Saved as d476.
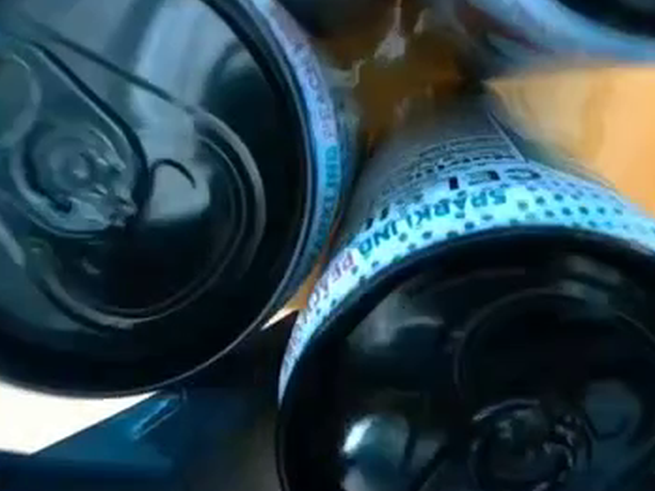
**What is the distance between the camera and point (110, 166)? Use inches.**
approx. 2.8 in

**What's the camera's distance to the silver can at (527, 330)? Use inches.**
approx. 2.3 in

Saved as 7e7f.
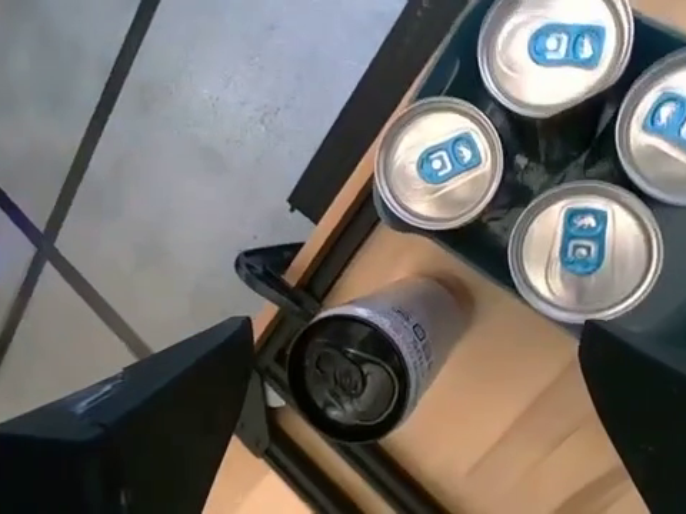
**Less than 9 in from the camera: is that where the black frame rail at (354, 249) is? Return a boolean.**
false

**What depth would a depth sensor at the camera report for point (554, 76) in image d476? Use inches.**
approx. 8.3 in

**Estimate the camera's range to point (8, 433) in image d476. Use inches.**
approx. 10.6 in

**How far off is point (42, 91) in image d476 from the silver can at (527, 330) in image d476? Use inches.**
approx. 2.2 in

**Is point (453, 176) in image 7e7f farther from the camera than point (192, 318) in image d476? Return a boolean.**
true

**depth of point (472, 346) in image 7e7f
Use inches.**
approx. 12.7 in

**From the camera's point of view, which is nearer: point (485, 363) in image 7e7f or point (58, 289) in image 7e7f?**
point (485, 363) in image 7e7f

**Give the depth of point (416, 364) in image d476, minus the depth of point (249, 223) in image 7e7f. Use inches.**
-51.9 in

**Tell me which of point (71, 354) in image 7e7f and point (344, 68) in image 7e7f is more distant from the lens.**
point (71, 354) in image 7e7f

